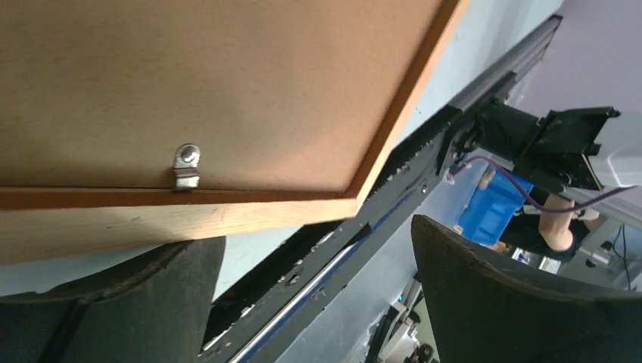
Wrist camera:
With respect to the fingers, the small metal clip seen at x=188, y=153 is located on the left.
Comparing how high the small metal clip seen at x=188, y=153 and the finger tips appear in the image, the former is higher.
